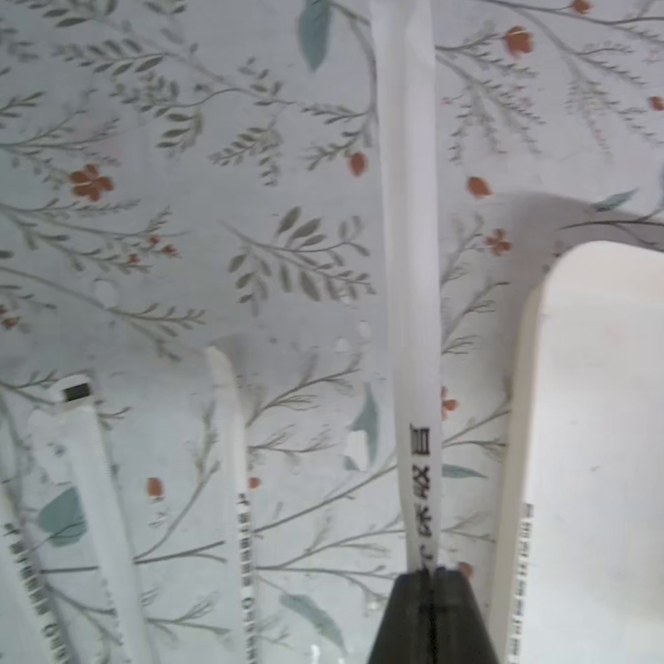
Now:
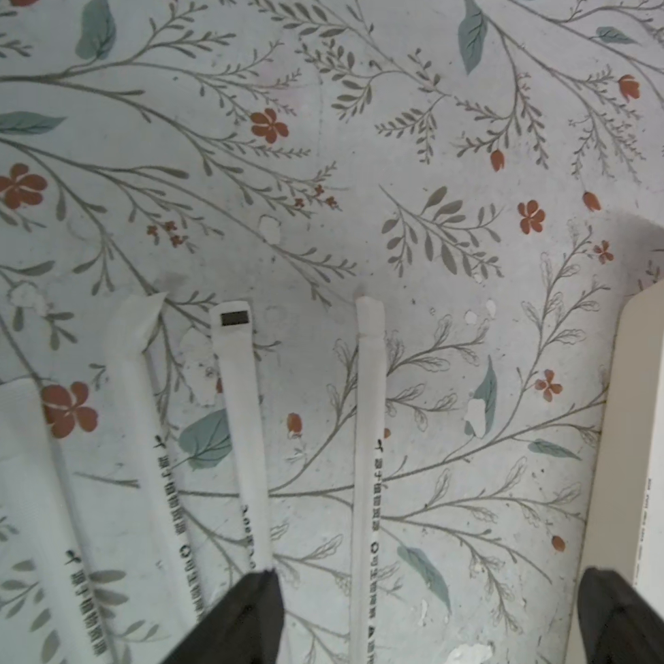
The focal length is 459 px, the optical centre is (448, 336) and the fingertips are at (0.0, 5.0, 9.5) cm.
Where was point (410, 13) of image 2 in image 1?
[237, 19]
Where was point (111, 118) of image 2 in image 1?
out of view
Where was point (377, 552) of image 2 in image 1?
[252, 606]
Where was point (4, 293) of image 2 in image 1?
out of view
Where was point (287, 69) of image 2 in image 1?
[104, 116]
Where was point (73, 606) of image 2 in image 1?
out of view
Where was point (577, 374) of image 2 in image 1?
[475, 385]
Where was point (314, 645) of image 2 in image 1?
out of view
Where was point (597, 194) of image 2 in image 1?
[485, 177]
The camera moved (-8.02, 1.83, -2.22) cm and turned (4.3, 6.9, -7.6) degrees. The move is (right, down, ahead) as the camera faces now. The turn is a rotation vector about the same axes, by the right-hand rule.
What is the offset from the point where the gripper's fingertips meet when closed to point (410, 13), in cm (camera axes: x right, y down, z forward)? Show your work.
In image 1: (237, 19)
Lens distortion: small
Without the rotation = (237, 19) rotated by (-4.3, -6.9, 7.6) degrees = (222, 23)
Disparity in x = 222 − 410 = -188 px
Pixels from centre = 222 − 448 = -226 px
Depth = (focal length × move right − pixels from centre × move ahead) / disparity = (459 × (-8.02) − (-226) × (-2.22)) / (-188) = (-3681.18 − 501.72) / (-188) = -4182.9 / (-188) = 22.2 cm
Right of the camera ≈ -1.8 cm
Down from the camera ≈ -14.7 cm
Offset = (right, down, depth) − fingertips = (-1.8, -14.7, 22.2) − (0.0, 5.0, 9.5) = (-1.8, -19.7, 12.7) cm
Between the fingers? no
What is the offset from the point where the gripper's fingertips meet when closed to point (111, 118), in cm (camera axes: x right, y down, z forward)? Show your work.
In image 1: out of view, so can't triangulate
Depth ≈ 16.8 cm
Right of the camera ≈ -12.3 cm
Down from the camera ≈ -7.5 cm
Offset = (right, down, depth) − fingertips = (-12.3, -7.5, 16.8) − (0.0, 5.0, 9.5) = (-12.3, -12.5, 7.3) cm
Between the fingers? no
